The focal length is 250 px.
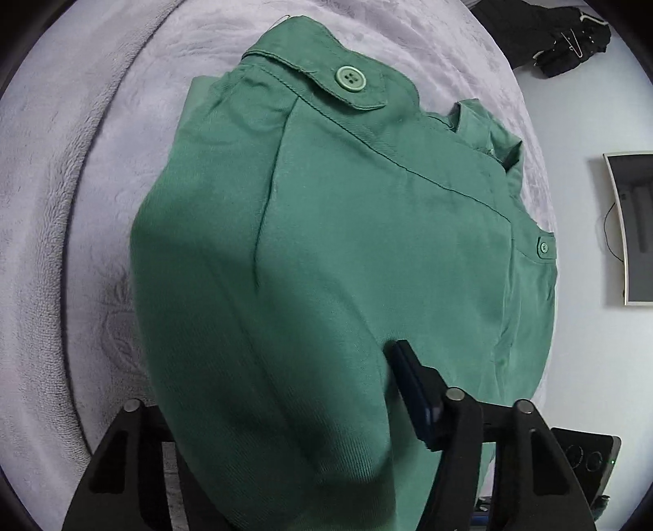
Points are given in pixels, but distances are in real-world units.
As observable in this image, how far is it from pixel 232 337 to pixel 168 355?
2.2 cm

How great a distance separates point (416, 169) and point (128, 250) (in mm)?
143

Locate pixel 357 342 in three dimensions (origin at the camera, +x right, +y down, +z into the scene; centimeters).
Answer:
(1.1, 2.4, 9.2)

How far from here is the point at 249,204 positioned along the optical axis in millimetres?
85

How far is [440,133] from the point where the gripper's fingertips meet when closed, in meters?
0.16

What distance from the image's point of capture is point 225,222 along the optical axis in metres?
0.08

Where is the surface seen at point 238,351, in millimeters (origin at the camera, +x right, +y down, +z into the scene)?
(-28, 23, 73)

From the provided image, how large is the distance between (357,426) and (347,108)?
13.4 cm

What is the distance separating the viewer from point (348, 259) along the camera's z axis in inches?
4.03

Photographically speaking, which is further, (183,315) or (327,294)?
(327,294)

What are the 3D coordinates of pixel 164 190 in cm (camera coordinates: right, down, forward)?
(-5.7, -3.1, 7.1)

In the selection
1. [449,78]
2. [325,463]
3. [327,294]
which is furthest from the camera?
[449,78]

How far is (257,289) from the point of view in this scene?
82mm

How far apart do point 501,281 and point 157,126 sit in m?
0.23

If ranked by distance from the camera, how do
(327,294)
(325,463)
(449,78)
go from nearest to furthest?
(325,463) → (327,294) → (449,78)

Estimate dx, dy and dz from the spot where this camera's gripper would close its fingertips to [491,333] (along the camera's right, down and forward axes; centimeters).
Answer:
(12.3, 0.6, 2.8)

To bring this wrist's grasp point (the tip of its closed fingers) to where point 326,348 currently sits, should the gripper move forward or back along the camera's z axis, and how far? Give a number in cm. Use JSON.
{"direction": "back", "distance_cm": 4.6}

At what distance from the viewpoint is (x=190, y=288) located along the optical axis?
71mm

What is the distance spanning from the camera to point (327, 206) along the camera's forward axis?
100 mm

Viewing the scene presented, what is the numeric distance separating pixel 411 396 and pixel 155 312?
0.09 meters

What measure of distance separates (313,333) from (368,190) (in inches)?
2.74

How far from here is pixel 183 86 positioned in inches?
3.05

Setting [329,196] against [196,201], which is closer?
[196,201]

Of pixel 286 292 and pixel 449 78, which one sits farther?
pixel 449 78

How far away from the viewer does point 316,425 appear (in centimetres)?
7.1

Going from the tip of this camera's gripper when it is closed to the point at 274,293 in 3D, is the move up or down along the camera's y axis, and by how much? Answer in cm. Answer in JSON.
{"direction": "up", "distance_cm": 3.0}

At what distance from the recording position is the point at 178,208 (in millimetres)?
73
